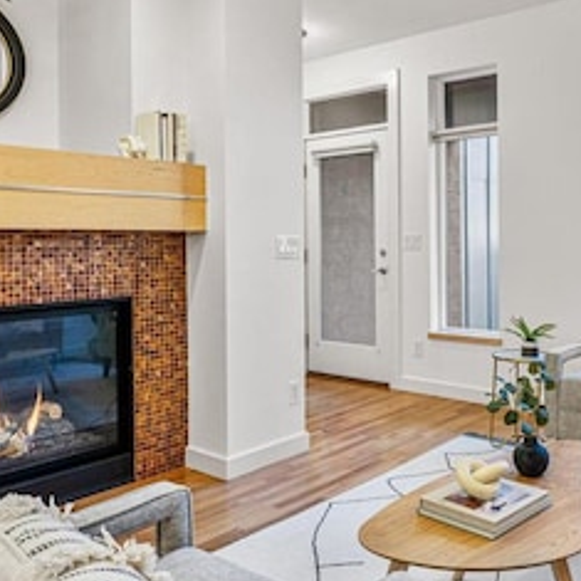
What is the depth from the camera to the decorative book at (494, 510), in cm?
186.0
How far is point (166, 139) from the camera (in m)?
3.322
